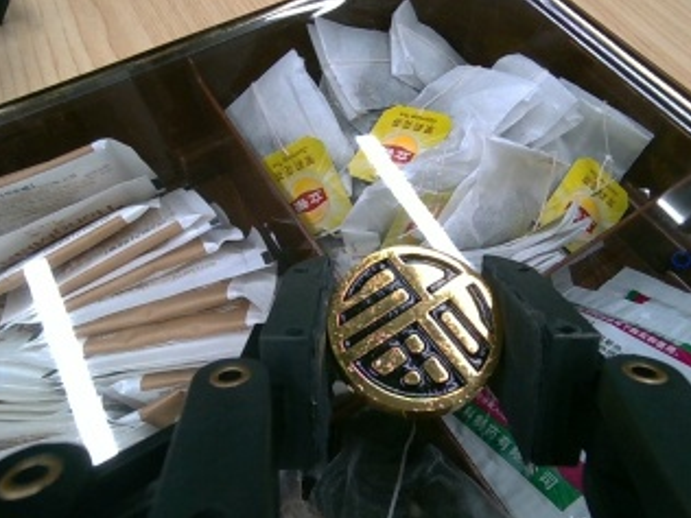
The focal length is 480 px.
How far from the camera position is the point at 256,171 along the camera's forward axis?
14.6 centimetres

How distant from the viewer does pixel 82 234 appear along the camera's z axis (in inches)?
5.81

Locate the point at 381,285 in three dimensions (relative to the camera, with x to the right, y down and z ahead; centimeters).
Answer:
(0.7, 0.5, 9.1)

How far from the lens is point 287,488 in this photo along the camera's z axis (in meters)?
0.102

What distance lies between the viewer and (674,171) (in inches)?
6.18

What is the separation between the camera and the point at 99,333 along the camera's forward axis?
0.130 m

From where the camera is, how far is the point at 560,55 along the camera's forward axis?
175 millimetres

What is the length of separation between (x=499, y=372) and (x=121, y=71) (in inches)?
5.65

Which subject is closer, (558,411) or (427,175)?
(558,411)

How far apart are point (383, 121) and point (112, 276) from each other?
0.101m

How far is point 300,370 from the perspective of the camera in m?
0.072

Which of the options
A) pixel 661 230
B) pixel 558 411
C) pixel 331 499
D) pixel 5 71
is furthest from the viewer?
pixel 5 71

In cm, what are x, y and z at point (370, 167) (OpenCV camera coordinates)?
(0.9, -3.1, 16.0)

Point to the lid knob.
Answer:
(412,328)

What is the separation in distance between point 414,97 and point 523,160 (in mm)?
53

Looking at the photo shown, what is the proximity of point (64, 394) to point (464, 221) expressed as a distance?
0.377ft

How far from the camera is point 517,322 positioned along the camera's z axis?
8.0 cm

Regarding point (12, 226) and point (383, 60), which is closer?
point (12, 226)
